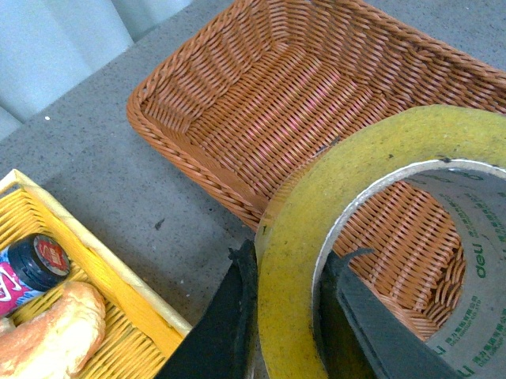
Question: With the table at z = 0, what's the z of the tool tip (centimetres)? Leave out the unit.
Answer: 18.1

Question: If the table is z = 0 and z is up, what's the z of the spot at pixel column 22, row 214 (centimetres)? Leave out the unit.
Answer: 3.8

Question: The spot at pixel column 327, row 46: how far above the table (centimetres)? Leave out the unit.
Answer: 2.2

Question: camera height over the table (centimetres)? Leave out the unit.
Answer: 28.3

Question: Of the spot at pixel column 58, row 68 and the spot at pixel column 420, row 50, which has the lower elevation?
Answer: spot at pixel column 58, row 68

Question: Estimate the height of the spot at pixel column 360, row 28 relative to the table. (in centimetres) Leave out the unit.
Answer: 5.0

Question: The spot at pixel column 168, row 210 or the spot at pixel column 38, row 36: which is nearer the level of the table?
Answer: spot at pixel column 168, row 210

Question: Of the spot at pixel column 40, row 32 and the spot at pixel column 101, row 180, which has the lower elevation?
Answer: spot at pixel column 101, row 180

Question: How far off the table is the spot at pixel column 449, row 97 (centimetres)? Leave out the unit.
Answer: 3.1

